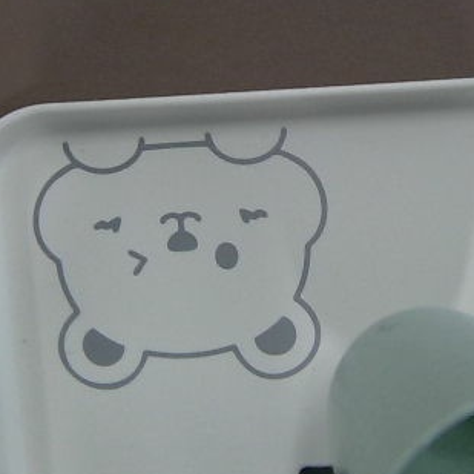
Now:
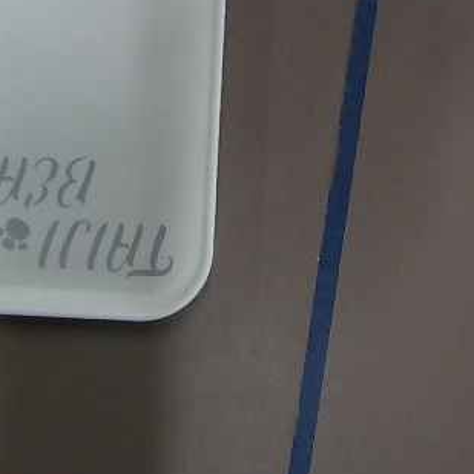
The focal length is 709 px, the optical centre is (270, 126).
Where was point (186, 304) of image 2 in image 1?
out of view
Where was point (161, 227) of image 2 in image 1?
out of view
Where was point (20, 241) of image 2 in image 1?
out of view
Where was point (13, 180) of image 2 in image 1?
out of view
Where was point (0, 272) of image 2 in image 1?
out of view
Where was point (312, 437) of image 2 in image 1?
out of view
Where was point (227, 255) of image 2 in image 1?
out of view
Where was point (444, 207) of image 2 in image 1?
out of view
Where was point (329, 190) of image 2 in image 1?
out of view
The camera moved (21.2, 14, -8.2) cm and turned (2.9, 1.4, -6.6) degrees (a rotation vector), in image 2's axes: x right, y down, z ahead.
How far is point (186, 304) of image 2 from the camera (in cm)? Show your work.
Match in image 1: out of view, so can't triangulate
Depth ≈ 33.6 cm
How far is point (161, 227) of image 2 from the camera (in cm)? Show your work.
Match in image 1: out of view, so can't triangulate
Depth ≈ 34.2 cm
